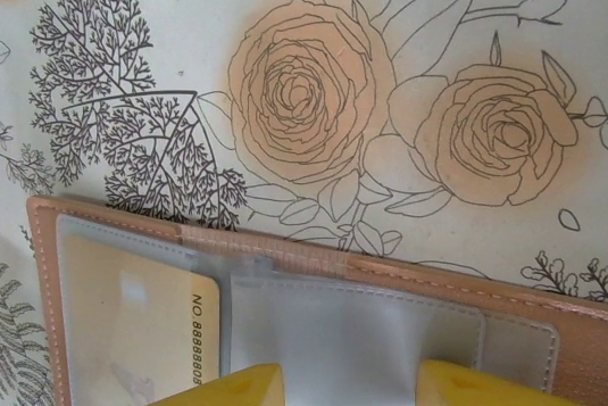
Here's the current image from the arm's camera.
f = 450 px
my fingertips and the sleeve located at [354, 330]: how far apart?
11 mm.

